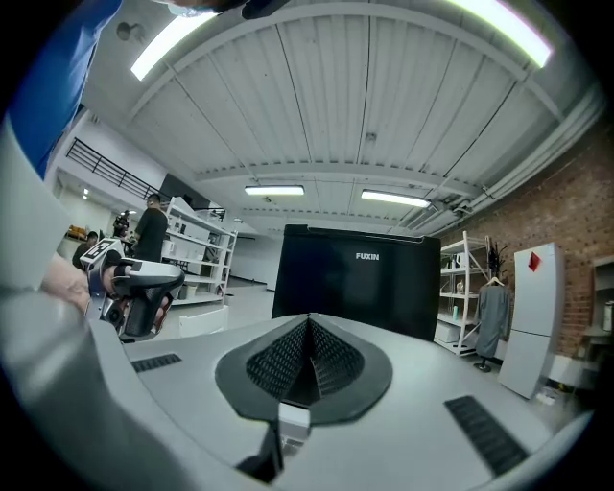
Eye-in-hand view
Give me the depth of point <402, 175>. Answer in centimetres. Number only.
191.1

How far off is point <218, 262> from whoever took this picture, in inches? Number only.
138.2

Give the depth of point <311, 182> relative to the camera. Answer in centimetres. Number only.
274.2

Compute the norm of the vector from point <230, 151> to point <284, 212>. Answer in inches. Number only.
96.0

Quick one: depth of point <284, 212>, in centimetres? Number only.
432.4

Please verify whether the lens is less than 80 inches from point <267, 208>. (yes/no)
No

